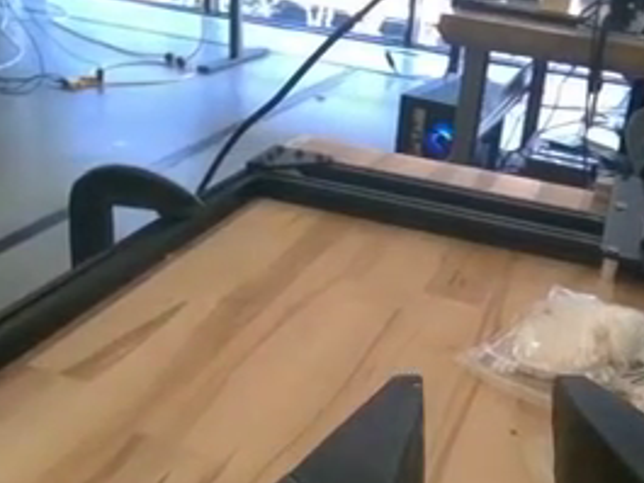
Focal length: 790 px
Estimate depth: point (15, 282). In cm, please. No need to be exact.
234 cm
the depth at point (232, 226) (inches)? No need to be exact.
25 in
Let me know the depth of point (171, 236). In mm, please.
598 mm
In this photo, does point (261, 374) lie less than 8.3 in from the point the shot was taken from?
No
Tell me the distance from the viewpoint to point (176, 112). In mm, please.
3917 mm
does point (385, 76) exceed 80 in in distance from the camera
Yes
